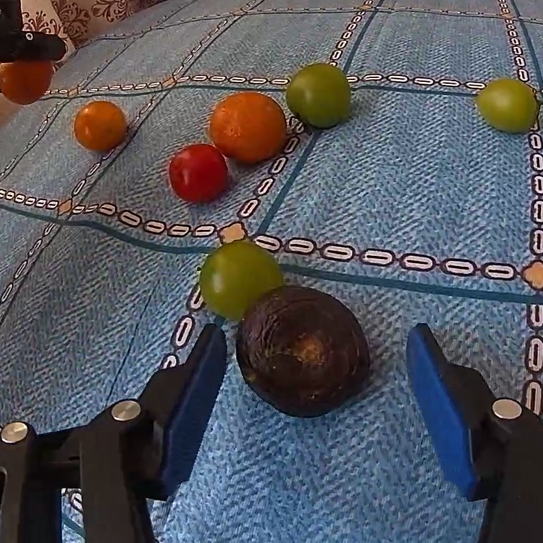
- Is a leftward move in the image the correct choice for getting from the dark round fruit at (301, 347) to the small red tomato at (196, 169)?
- yes
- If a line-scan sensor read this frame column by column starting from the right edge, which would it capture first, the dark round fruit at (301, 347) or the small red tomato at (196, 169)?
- the dark round fruit
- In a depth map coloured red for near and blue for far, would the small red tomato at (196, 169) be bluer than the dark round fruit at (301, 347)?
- yes
